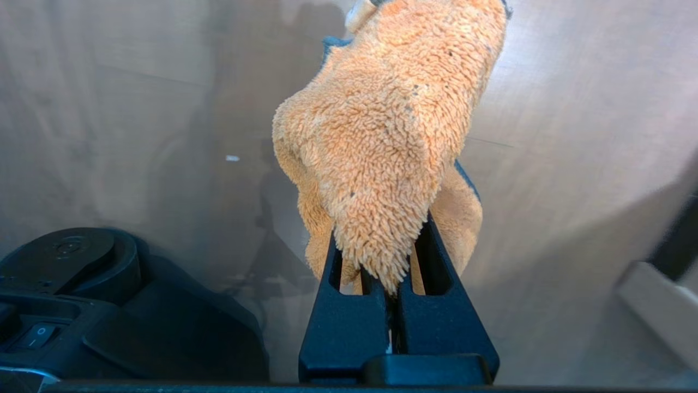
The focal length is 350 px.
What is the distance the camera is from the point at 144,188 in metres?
0.470

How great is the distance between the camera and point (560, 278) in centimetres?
49.9

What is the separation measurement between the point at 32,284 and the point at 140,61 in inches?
10.77

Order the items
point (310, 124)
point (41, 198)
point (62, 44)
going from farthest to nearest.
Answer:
point (41, 198), point (62, 44), point (310, 124)

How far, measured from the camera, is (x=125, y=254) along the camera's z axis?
0.458 m

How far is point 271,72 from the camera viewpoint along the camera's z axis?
0.409 metres

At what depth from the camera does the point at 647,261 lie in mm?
480

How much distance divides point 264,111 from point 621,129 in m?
0.435

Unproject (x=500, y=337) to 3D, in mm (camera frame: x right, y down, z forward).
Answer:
(244, 227, 550)

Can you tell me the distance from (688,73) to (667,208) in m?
0.171

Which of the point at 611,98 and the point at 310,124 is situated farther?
the point at 611,98

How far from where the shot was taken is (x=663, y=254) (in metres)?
0.462

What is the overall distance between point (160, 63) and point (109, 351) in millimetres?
308

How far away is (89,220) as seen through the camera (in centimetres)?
49.1

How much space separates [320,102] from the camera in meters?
0.134

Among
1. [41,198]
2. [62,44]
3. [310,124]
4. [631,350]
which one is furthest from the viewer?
[631,350]

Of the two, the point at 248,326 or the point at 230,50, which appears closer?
the point at 230,50

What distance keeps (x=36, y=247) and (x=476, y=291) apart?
59.4cm

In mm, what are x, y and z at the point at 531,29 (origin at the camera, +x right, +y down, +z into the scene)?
(207, -186, 388)

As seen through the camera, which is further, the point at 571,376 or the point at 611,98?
the point at 571,376

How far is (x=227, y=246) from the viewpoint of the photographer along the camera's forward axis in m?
0.508

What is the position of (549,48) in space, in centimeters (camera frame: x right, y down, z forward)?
(23.3, -16.8, 39.5)

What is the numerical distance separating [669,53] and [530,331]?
0.412m
